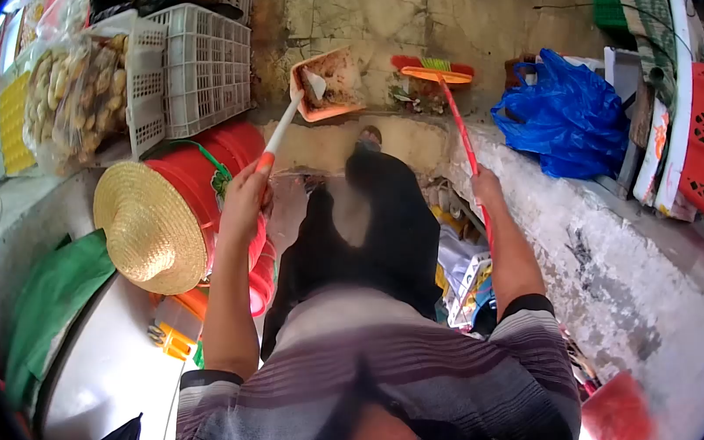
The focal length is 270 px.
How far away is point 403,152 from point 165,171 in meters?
0.889

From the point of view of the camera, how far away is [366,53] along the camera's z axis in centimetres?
97.8

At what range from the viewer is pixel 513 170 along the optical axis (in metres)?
0.651

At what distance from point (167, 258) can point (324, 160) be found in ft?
2.458

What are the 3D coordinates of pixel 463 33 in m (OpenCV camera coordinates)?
(0.498, -0.837, 0.918)

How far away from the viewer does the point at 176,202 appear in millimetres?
458

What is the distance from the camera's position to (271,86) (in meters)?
1.017

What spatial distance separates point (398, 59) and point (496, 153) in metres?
0.613

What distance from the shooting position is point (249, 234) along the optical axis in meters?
0.381

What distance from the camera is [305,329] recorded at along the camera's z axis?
323mm

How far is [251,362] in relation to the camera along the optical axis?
0.348m

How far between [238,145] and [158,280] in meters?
0.480

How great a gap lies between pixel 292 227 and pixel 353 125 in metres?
0.667

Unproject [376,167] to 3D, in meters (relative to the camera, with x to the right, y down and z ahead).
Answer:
(0.064, -0.136, 0.689)

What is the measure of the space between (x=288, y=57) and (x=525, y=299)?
3.741 ft

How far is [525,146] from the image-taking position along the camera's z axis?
1.682 ft

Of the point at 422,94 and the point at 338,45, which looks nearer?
the point at 338,45

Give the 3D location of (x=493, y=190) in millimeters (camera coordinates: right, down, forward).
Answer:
(311, -61, 530)

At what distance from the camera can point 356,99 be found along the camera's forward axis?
3.108ft
